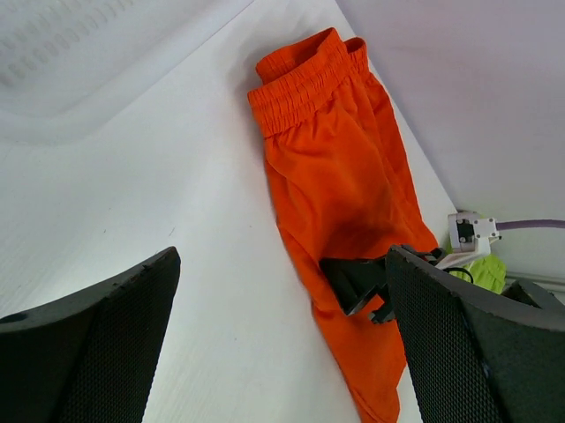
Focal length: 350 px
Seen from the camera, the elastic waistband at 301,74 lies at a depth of 14 inches.
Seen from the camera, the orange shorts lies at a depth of 15 inches.
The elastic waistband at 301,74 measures 3 inches across.
